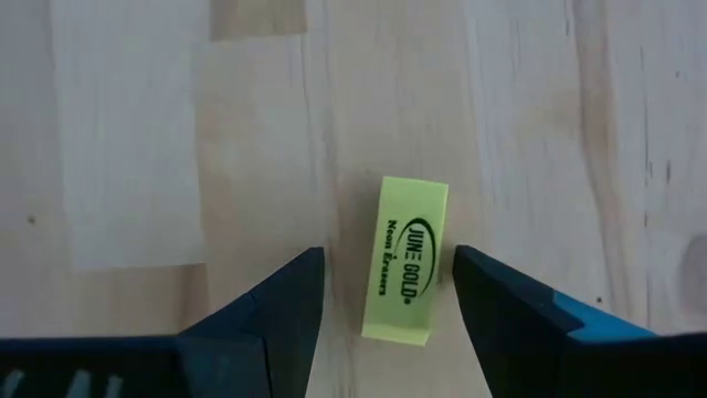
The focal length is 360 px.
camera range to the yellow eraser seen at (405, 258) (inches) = 3.9
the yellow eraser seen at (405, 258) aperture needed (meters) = 0.019
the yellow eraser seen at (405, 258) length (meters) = 0.045
